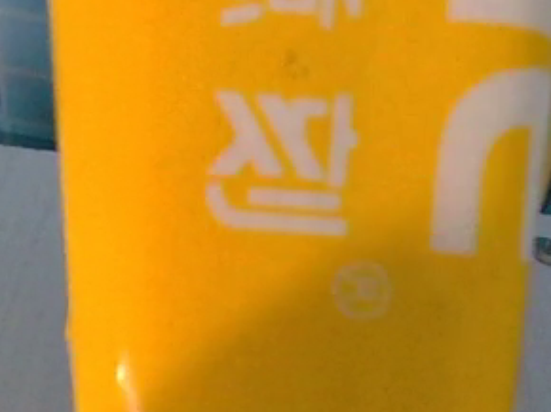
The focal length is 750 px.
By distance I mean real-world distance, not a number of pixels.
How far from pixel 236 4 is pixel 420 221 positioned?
19mm

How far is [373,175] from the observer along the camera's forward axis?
2.04 inches

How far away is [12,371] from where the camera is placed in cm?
18.3

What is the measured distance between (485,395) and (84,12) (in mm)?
40

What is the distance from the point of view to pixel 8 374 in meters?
0.182

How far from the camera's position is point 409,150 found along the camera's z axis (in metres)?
0.052

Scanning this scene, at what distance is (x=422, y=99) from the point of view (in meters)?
0.052

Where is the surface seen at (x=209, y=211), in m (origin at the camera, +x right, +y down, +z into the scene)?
(-0.005, 0.000, 0.052)

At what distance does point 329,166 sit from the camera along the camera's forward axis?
52 millimetres

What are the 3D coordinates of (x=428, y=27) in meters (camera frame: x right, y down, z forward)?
(0.010, -0.012, 0.051)

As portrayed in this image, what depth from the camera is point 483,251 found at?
53mm

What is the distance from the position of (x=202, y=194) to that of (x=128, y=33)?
0.012 metres

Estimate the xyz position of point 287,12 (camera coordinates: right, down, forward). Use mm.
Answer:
(1, -13, 51)

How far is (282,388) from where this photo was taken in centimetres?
5.2

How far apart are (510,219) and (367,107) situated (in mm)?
13

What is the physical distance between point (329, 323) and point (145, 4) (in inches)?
1.00

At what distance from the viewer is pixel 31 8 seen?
0.396 m
